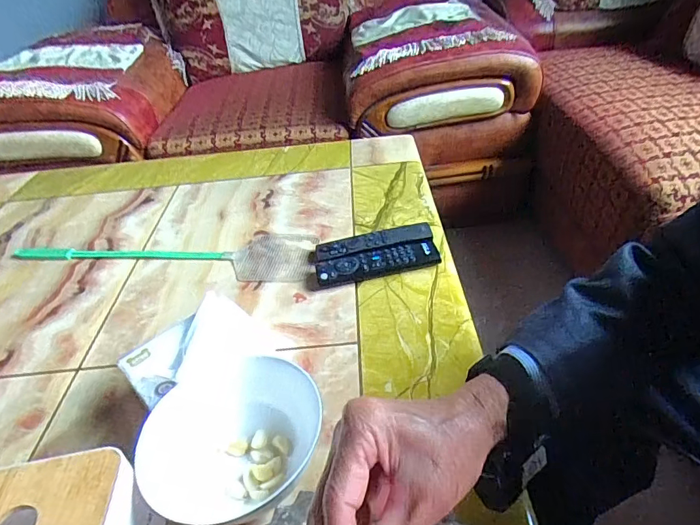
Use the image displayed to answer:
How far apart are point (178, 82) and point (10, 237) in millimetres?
966

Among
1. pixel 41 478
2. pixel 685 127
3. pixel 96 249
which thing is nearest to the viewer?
pixel 41 478

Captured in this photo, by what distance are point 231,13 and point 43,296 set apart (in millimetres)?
1238

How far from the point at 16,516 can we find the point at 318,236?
45.5cm

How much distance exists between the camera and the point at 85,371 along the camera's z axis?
517 mm

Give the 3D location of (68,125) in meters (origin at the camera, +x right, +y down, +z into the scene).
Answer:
(-0.711, -0.347, 1.181)

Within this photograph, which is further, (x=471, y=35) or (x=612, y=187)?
(x=471, y=35)

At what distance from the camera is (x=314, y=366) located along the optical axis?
48.3 cm

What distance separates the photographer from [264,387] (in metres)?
0.409

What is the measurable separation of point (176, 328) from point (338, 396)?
0.174 metres

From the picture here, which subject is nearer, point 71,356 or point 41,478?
point 41,478

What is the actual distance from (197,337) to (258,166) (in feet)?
1.673

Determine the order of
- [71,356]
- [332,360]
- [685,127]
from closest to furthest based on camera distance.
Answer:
[332,360], [71,356], [685,127]

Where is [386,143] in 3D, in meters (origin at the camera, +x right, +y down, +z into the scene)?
(0.076, -0.240, 0.904)

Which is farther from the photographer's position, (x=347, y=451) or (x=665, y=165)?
(x=665, y=165)

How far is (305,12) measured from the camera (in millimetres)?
1526

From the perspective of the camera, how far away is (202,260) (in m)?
0.645

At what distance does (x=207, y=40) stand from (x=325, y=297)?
132.3 cm

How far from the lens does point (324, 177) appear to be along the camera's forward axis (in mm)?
811

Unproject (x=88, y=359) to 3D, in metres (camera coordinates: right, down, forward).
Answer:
(-0.299, 0.112, 0.533)

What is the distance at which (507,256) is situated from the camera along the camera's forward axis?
4.313 ft

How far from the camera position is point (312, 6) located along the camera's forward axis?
1525 millimetres

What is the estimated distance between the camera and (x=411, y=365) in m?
0.469
